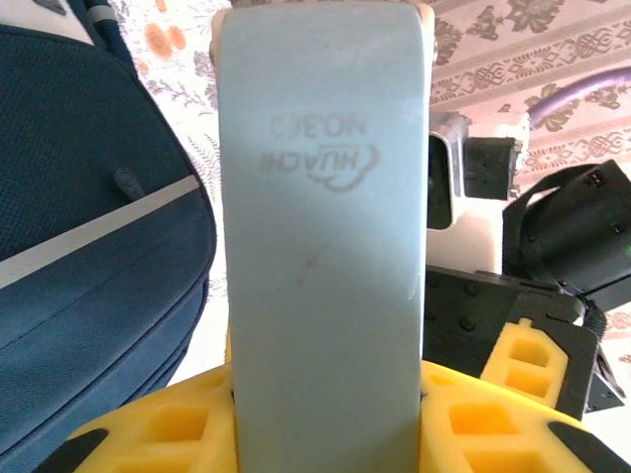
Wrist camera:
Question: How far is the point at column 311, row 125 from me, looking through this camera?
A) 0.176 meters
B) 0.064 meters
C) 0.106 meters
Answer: B) 0.064 meters

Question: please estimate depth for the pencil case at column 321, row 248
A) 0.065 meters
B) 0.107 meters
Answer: A) 0.065 meters

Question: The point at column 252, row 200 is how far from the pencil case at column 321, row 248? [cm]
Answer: 1.4 centimeters.

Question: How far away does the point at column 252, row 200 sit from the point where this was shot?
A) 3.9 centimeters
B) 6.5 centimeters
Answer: B) 6.5 centimeters

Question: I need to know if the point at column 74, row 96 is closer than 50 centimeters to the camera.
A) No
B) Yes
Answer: B) Yes

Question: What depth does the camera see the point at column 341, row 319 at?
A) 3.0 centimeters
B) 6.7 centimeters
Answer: B) 6.7 centimeters

